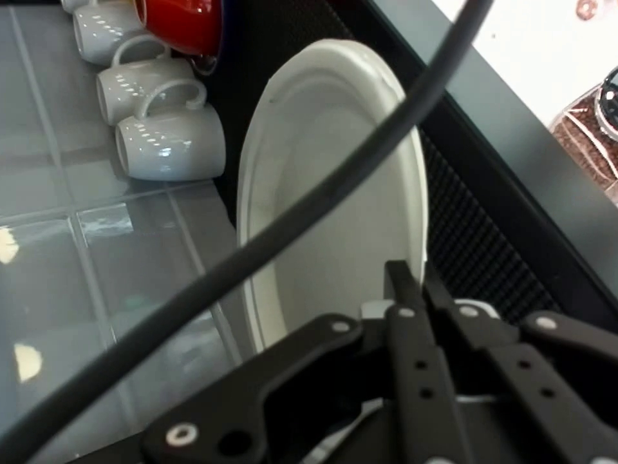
Query: Using depth, how far is the spot at 64,308 from the smooth white plate at pixel 317,138 (centimeters)? Leave out the unit.
Result: 35.2
Query: How far is the smooth white plate at pixel 317,138 from me, looking through this camera (centimeters)? Leave out the unit.
Result: 23.3
Query: What's the depth of the spot at 91,23 in this frame (centimeters)? Leave out the unit.
Result: 57.4
Query: The spot at 127,206 from the spot at 328,103, distance (centimeters)? Leave out the unit.
Result: 38.2
Query: Could you work out the distance between the spot at 91,23 and the spot at 255,23 (centimeters)? Leave out the unit.
Result: 28.9
